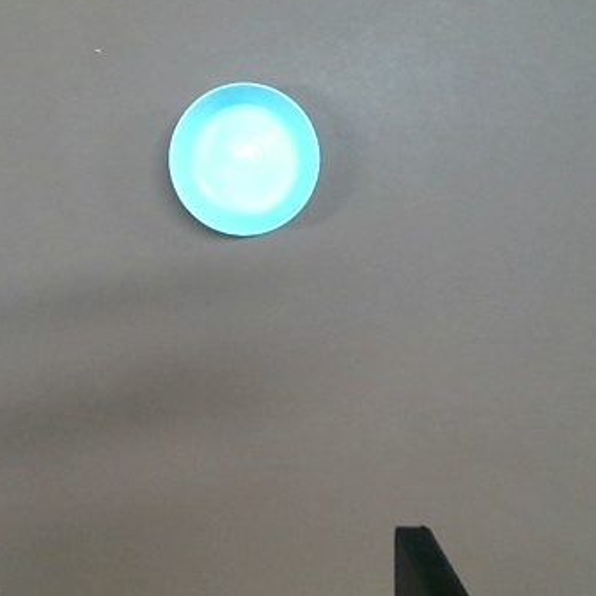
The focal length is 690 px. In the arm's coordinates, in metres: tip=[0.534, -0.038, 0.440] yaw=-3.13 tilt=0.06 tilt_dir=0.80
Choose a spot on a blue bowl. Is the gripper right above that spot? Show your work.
Blue bowl: at (245, 158)
Going straight down, the gripper lands at: (242, 277)
Gap right in the picture ≈ 0.004 m
Gap up in the picture ≈ 0.102 m
Picture right, in the arm's axes = (cos(yaw), sin(yaw)) = (cos(-3.13), sin(-3.13)) = (-1.000, -0.012)
Picture up, in the arm's axes = (-sin(yaw), cos(yaw)) = (0.012, -1.000)
Move = gap right * picture right + gap up * picture up = 0.004 * (-1.000, -0.012) + 0.102 * (0.012, -1.000) = (-0.003, -0.102) m
Target = tip + move = (0.534, -0.038) + (-0.003, -0.102) = (0.531, -0.140) m
Distance to move = sqrt((-0.003)^2 + (-0.102)^2) = 0.102 m
Lined up (within 0.02 m)? 0.102 >= 0.02, so no
